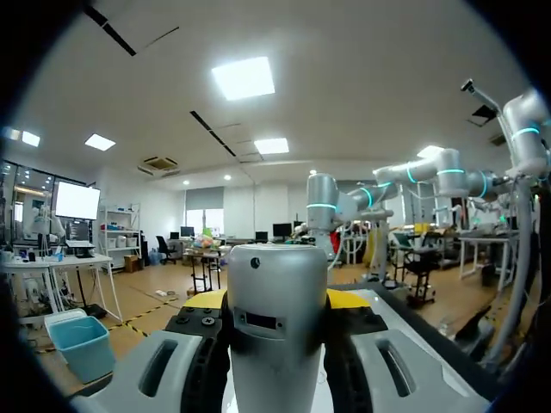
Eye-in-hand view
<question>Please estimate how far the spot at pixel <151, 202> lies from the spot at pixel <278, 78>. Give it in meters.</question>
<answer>4.92 m.</answer>
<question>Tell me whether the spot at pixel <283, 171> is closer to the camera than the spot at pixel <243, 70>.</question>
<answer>No.</answer>
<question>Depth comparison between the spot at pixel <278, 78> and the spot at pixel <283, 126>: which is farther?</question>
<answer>The spot at pixel <283, 126>.</answer>
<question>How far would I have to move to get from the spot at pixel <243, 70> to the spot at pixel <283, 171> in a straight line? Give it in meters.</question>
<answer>3.28 m.</answer>
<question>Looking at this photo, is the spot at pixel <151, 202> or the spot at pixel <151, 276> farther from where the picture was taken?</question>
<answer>The spot at pixel <151, 202>.</answer>
